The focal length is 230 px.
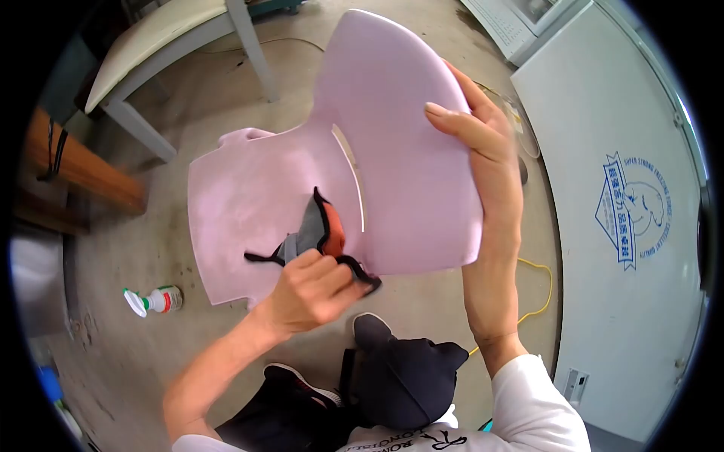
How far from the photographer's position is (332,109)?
1.029 feet

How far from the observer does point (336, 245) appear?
323mm

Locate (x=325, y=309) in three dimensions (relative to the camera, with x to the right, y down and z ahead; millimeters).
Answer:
(-35, 71, 221)

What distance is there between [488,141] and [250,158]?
358mm

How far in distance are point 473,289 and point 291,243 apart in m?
0.241

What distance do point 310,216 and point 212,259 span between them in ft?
0.574

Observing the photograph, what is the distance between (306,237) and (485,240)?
23.4 cm

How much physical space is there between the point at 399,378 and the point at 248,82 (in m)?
0.896

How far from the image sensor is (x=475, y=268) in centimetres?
18.9

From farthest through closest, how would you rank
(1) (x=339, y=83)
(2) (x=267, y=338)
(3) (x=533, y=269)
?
(3) (x=533, y=269) → (1) (x=339, y=83) → (2) (x=267, y=338)

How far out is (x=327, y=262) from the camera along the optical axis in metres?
0.243

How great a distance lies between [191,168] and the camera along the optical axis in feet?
1.053

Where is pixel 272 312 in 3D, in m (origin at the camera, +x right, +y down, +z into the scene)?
(-0.107, 0.090, 0.255)

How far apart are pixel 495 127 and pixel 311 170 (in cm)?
30.0

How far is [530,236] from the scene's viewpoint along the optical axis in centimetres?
76.7

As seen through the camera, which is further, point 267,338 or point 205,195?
point 205,195

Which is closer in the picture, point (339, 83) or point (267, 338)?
point (267, 338)

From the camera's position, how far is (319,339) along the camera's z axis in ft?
1.884

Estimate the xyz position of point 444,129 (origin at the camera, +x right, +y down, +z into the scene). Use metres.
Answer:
(0.054, -0.070, 0.132)

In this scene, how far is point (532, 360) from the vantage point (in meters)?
0.190

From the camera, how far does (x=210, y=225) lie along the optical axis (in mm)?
318

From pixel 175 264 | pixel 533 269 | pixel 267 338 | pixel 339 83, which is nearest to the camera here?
pixel 267 338
